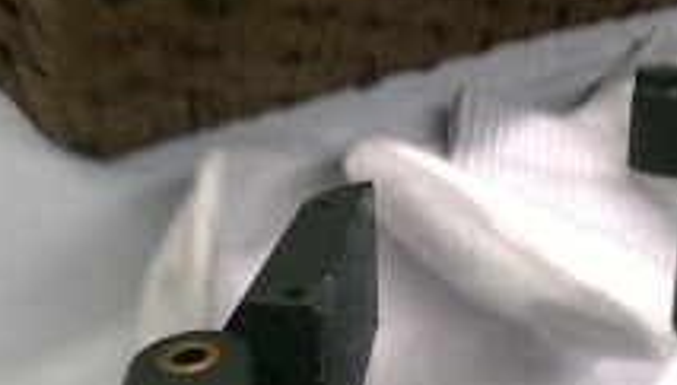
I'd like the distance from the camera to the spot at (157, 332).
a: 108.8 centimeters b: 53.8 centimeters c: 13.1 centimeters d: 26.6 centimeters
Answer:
c
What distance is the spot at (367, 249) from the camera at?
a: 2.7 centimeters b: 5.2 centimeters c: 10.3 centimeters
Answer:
c
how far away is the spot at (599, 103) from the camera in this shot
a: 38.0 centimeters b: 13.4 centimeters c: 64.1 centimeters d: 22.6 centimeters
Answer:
d
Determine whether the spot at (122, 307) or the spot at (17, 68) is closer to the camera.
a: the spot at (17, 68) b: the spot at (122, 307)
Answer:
b
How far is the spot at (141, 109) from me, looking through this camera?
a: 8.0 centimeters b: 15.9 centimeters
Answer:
b
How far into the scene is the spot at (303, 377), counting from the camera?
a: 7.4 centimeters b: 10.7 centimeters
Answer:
a
